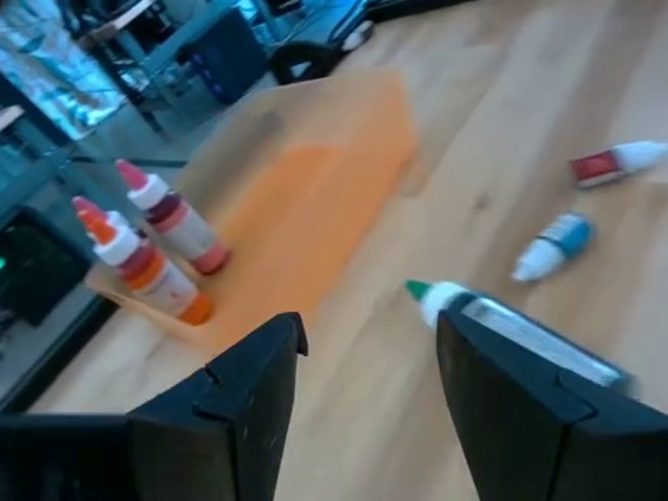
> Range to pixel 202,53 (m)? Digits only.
3.06
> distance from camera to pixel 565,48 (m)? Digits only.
0.38
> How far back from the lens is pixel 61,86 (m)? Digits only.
3.77
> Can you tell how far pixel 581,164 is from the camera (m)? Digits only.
0.27
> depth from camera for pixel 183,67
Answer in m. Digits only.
3.28
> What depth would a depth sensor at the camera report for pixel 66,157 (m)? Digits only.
2.67
